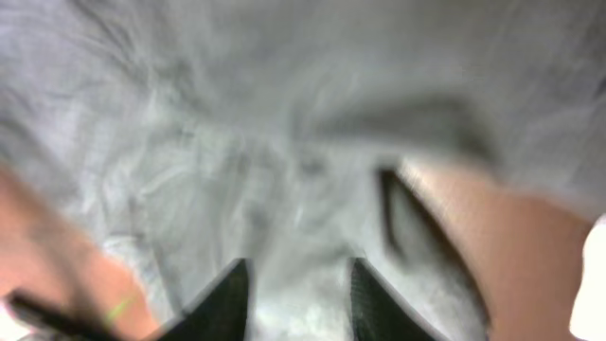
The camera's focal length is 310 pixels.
Depth to pixel (98, 31), please.
(1) 22.8 cm
(2) 6.6 cm
(3) 12.2 cm
1

How far away does pixel (276, 273) sit from the point where this was shot?
(1) 17.8 cm
(2) 27.1 cm
(3) 62.7 cm
(4) 41.2 cm
2

Can you tell how far pixel (78, 180) is from the camera?
(1) 50.0 cm
(2) 32.7 cm
2

